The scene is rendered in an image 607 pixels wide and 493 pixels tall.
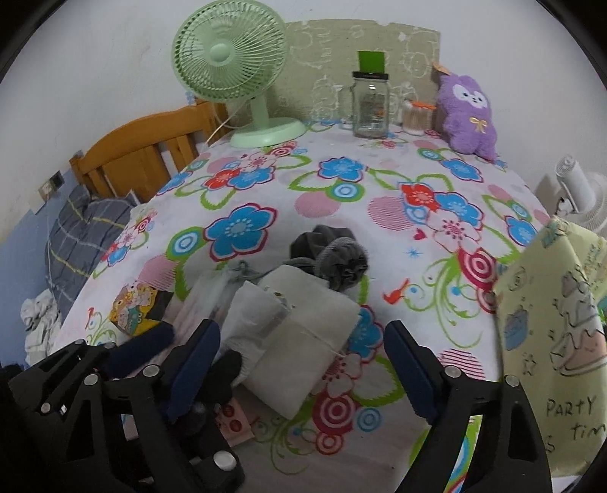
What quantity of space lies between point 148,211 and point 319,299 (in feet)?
1.041

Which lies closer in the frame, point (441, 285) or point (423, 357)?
point (423, 357)

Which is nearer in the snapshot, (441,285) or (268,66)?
(441,285)

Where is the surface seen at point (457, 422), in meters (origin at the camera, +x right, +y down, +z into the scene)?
(0.044, 0.046, 0.042)

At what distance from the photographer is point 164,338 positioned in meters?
0.133

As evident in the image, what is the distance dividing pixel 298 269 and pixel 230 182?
0.231 m

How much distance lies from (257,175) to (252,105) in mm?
215

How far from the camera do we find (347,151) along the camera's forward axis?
1.197 ft

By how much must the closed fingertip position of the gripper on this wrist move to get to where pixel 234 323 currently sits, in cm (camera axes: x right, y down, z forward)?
(-4.0, 0.0, -0.1)

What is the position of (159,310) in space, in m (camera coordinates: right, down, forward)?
(-0.113, 0.040, 0.159)

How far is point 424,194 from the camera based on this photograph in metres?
0.264

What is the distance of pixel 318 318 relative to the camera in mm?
144

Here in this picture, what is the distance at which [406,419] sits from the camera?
111mm

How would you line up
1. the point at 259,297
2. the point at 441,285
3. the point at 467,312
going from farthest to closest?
the point at 441,285, the point at 467,312, the point at 259,297

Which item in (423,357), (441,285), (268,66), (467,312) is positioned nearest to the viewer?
(423,357)

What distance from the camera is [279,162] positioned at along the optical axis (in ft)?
1.178

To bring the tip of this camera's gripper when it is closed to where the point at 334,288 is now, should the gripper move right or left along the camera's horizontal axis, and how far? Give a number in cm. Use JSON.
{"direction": "right", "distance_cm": 2.3}

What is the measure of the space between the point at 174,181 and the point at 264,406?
0.406 m

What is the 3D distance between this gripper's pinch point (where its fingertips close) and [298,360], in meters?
0.023

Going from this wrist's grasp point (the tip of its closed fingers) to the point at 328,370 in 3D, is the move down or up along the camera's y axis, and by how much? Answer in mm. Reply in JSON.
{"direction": "down", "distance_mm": 37}

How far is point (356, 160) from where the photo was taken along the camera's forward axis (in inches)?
13.34

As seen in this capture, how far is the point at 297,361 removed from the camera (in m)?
0.129

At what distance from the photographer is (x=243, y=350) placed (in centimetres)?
12.5

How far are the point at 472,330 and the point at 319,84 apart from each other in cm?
57.9

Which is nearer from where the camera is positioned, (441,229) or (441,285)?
(441,285)

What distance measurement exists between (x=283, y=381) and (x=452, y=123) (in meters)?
0.529

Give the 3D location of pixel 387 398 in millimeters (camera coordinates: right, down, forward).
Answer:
(55, 89, 124)
